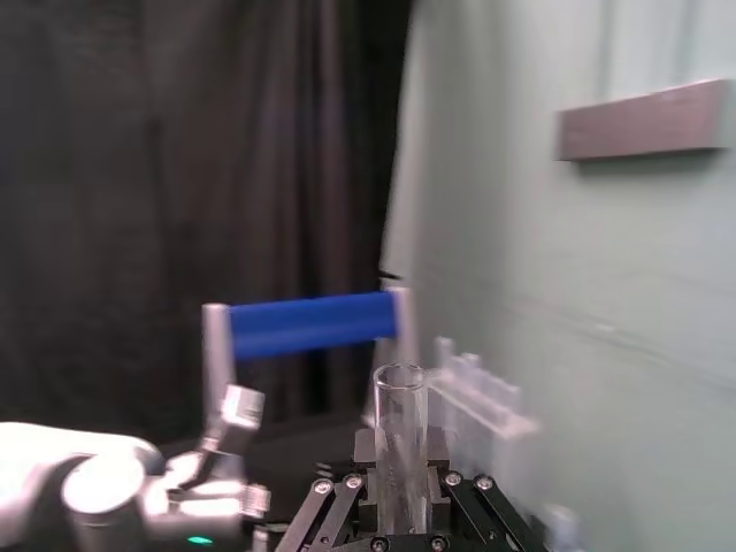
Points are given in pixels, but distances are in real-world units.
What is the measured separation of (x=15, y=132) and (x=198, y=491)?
41.40 inches

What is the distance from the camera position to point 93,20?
1.022 metres

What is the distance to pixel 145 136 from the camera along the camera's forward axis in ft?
3.595

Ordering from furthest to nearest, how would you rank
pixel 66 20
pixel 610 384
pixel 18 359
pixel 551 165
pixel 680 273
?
1. pixel 18 359
2. pixel 66 20
3. pixel 551 165
4. pixel 610 384
5. pixel 680 273

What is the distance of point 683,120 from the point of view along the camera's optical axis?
0.622 meters

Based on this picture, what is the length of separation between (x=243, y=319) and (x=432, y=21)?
973mm

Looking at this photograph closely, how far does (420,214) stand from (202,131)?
60.6cm

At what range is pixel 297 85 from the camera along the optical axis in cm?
104.7

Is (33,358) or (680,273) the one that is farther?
(33,358)

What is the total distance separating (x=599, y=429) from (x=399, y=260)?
29.88 inches

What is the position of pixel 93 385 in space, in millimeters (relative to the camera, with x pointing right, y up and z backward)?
(-728, -268, -1174)

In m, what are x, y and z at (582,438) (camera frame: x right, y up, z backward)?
(0.389, -0.288, -0.834)

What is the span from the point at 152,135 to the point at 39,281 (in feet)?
1.494

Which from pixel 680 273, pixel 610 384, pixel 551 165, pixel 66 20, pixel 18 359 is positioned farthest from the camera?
pixel 18 359

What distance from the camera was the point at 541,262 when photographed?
89.4 cm

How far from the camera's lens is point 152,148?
3.624 feet

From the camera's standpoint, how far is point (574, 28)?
0.786 meters

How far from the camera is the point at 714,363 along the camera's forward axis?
0.624 m

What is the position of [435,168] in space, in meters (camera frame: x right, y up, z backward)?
(0.167, 0.305, -1.201)

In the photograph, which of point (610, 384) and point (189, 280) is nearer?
point (610, 384)

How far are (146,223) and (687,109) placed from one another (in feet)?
3.712

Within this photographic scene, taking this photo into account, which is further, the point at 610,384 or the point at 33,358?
the point at 33,358

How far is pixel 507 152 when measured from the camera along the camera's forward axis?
955 mm
